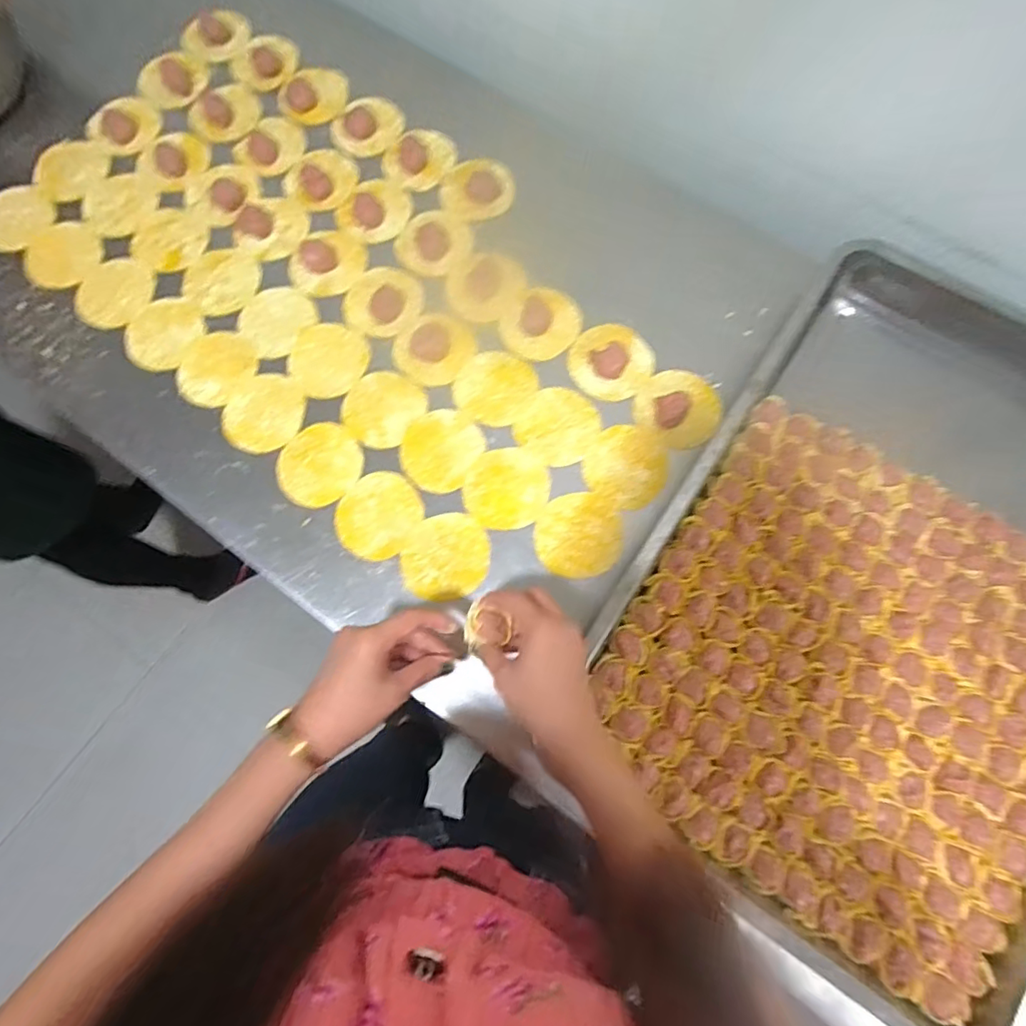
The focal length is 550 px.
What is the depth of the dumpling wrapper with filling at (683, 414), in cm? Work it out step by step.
Opposite edges: (646, 382), (713, 434)
Physical size ≈ 8.5 cm
Size in pixels = √((713 − 646)² + (434 − 382)²) = 85 px
Distance from the camera = focal length × physical size / size in pixels = 550 × 8.5 / 85 = 55.0 cm
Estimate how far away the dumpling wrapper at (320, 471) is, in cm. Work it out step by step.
Opposite edges: (286, 498), (350, 434)
Physical size ≈ 9.1 cm
Size in pixels = √((350 − 286)² + (498 − 434)²) = 91 px
Distance from the camera = focal length × physical size / size in pixels = 550 × 9.1 / 91 = 55.0 cm
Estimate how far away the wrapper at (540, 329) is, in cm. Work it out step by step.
Opposite edges: (565, 295), (518, 355)
Physical size ≈ 8.0 cm
Size in pixels = √((565 − 518)² + (355 − 295)²) = 76 px
Distance from the camera = focal length × physical size / size in pixels = 550 × 8.0 / 76 = 57.9 cm
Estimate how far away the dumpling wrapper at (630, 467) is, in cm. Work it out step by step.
Opposite edges: (591, 444), (662, 488)
Physical size ≈ 8.3 cm
Size in pixels = √((662 − 591)² + (488 − 444)²) = 84 px
Distance from the camera = focal length × physical size / size in pixels = 550 × 8.3 / 84 = 54.3 cm
